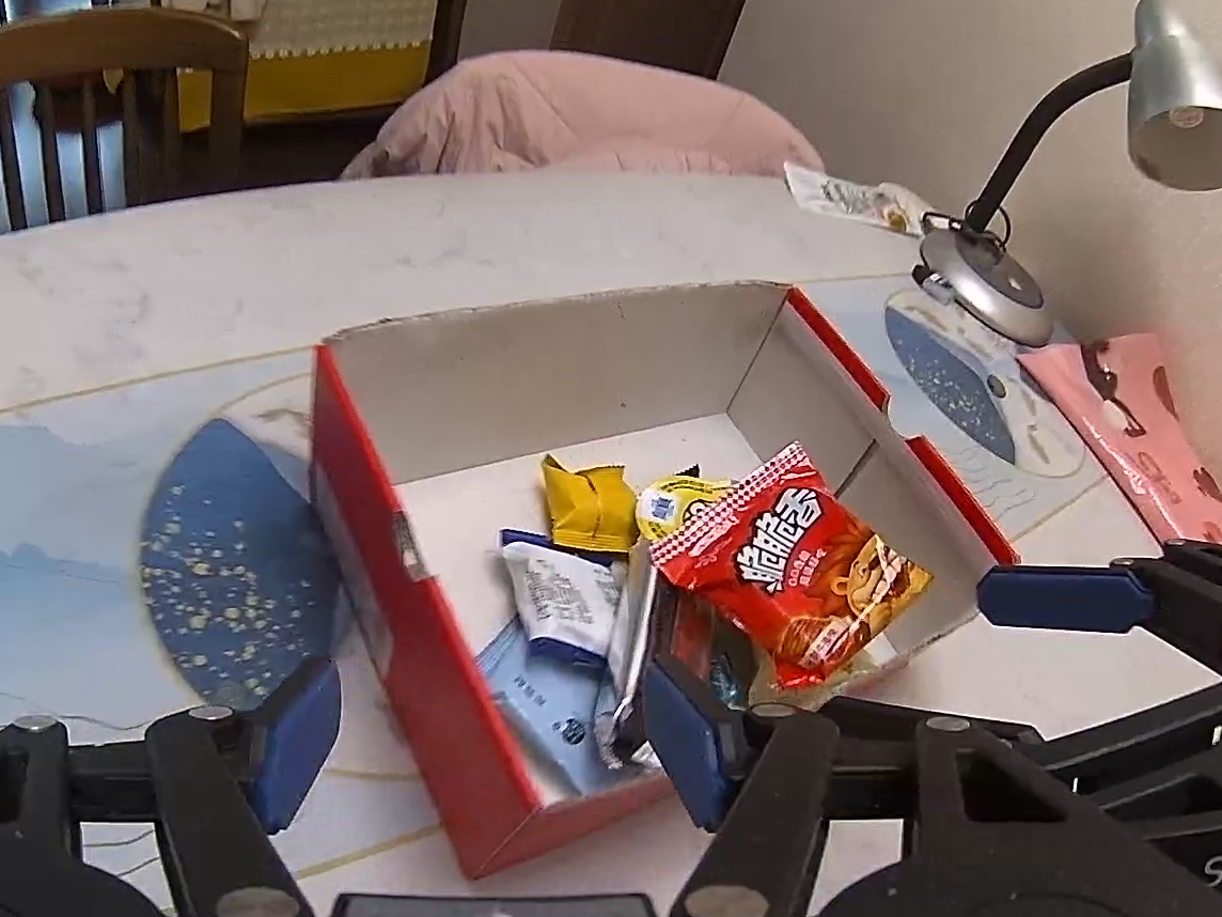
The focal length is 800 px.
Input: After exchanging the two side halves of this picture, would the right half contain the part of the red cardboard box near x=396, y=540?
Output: Yes
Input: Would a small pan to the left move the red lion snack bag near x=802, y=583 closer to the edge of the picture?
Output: Yes
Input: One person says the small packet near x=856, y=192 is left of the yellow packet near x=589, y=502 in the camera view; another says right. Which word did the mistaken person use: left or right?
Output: Left
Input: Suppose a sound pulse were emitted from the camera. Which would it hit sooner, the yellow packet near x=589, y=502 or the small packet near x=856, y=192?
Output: The yellow packet
